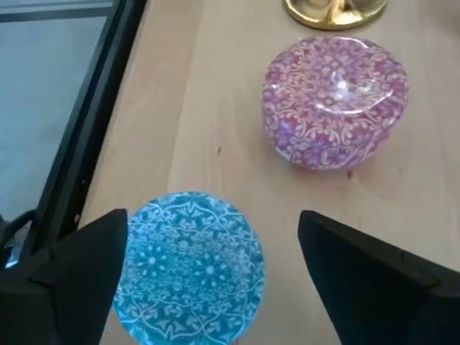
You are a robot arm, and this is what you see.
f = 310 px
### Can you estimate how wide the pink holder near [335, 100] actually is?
My estimate is 2.3 in.

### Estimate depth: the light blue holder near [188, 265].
Estimated at 4.5 in.

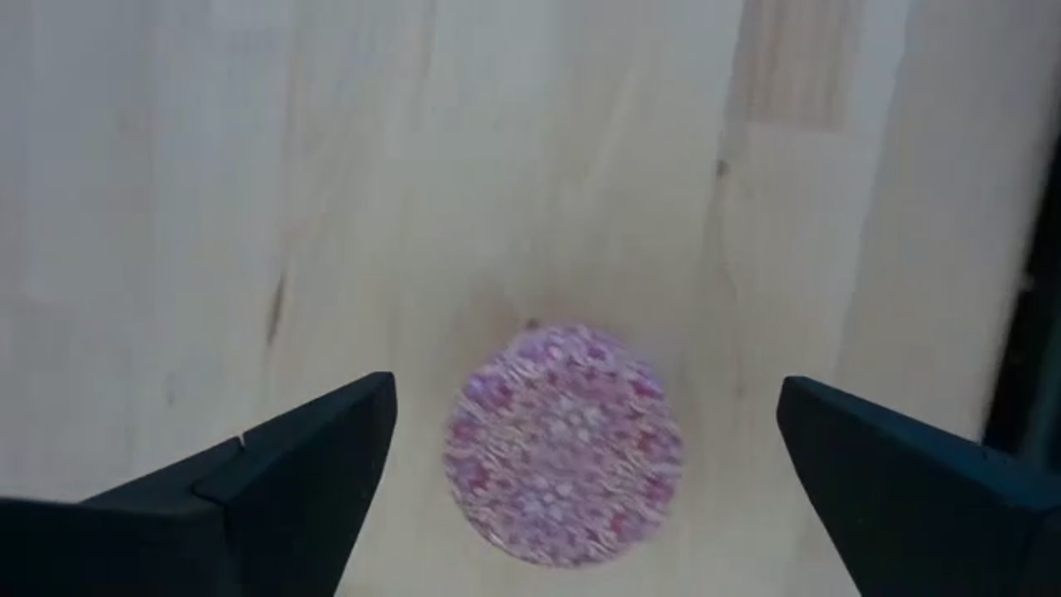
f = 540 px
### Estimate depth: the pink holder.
Estimated at 5.3 in.

